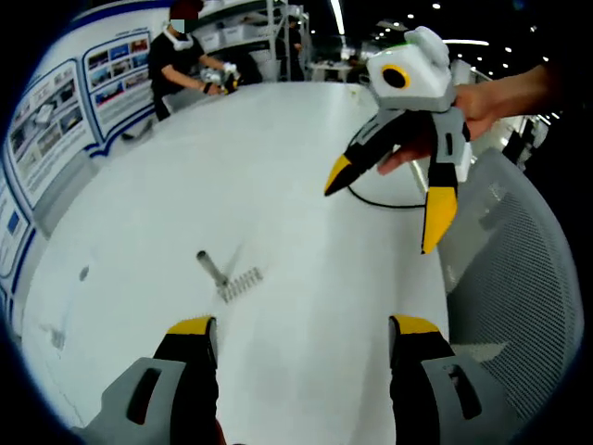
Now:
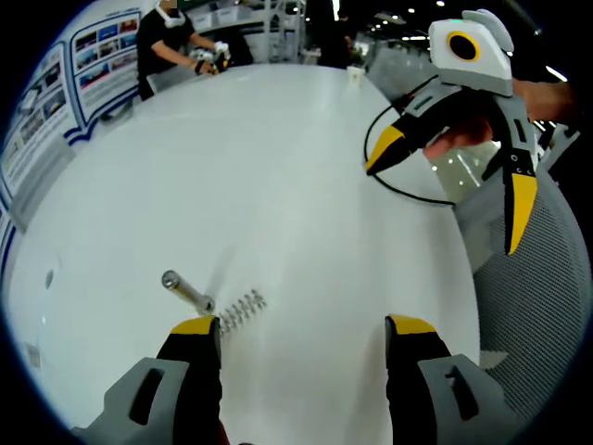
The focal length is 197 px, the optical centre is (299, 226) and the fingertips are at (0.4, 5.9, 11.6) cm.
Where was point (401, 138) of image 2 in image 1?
[349, 165]
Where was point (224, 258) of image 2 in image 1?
[237, 250]
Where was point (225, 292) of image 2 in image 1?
[236, 272]
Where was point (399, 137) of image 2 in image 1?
[347, 165]
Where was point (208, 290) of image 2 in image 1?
[224, 271]
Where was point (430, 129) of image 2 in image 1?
[376, 153]
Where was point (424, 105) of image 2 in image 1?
[370, 132]
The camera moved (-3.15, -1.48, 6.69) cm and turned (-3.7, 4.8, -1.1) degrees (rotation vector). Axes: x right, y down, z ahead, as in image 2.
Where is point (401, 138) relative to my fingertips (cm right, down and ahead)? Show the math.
In image 1: (349, 165)
Lens distortion: too large to triangulate
Depth ≈ 13.1 cm
Right of the camera ≈ 8.1 cm
Down from the camera ≈ -7.1 cm
Offset = (right, down, depth) − fingertips = (8.1, -7.1, 13.1) − (0.4, 5.9, 11.6) = (7.7, -13.0, 1.5) cm
Would closing now pinch that exact spot? no
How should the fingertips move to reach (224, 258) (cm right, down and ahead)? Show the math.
In image 1: (237, 250)
Lens distortion: small
Corrected for the turn = (237, 250) rotated by (3.7, -4.8, 1.1) degrees = (218, 236)
Parallax in y = 236 − 258 = -22 px
Pixels from centre = 236 − 226 = 10 px
Depth = (focal length × move down − pixels from centre × move ahead) ÷ parallax = (197 × (-1.48) − 10 × 6.69) ÷ (-22) = (-291.56 − 66.9) ÷ (-22) = -358.46 ÷ (-22) = 16.3 cm
Right of the camera ≈ -6.6 cm
Down from the camera ≈ 2.8 cm
Offset = (right, down, depth) − fingertips = (-6.6, 2.8, 16.3) − (0.4, 5.9, 11.6) = (-7.0, -3.1, 4.7) cm
Would closing now pinch that exact spot? no
